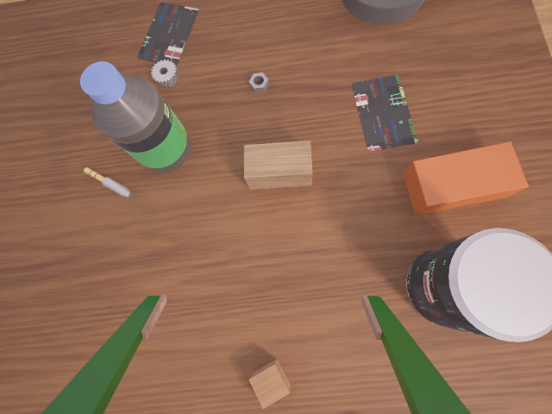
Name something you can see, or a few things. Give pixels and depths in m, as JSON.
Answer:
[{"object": "plug", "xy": [110, 184], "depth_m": 0.375}, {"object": "nut", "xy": [257, 78], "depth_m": 0.399}, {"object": "cube", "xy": [270, 384], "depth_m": 0.299}, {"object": "bottle", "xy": [135, 117], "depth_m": 0.292}, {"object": "can", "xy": [486, 285], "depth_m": 0.226}, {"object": "card", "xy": [384, 113], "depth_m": 0.380}]

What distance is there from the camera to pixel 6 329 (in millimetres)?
357

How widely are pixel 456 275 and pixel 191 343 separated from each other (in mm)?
247

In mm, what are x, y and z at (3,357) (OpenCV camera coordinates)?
(-277, 153, 350)

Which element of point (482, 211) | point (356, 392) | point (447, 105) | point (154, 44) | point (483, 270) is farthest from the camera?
point (154, 44)

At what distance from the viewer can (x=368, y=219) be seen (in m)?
0.35

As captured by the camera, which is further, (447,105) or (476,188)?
(447,105)

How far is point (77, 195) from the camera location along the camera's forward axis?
387 mm

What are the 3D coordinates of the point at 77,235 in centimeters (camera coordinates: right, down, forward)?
(-21.7, 3.2, 37.5)

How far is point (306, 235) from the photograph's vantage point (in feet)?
1.16

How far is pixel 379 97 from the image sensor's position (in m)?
0.39

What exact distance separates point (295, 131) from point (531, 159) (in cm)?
24.7

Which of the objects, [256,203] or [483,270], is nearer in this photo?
[483,270]

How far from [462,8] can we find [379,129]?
0.19 m

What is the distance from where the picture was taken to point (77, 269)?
1.201 ft

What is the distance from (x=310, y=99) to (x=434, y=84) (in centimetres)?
13.8

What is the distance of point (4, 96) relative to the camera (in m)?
0.43

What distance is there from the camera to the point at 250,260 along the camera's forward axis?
35.3cm
